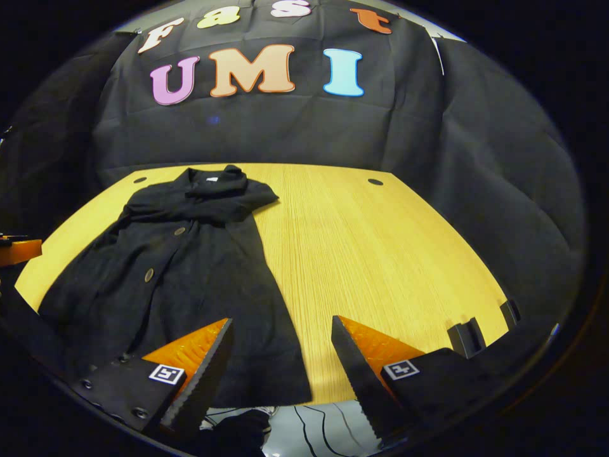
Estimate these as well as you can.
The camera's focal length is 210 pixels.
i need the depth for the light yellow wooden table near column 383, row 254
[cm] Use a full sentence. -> In camera coordinates, the light yellow wooden table near column 383, row 254 has a depth of 37.0 cm.
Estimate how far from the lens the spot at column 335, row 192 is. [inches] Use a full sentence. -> The camera is separated from the spot at column 335, row 192 by 23.7 in.
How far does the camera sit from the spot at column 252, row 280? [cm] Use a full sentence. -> The spot at column 252, row 280 appears at a camera distance of 28.4 cm.
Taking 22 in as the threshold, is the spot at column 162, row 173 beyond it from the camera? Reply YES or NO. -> YES
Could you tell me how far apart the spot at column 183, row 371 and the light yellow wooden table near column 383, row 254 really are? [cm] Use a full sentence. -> distance from the spot at column 183, row 371 to the light yellow wooden table near column 383, row 254 is roughly 37.2 cm
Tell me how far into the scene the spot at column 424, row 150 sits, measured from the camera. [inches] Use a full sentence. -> The z-distance from the camera to the spot at column 424, row 150 is 32.6 in.
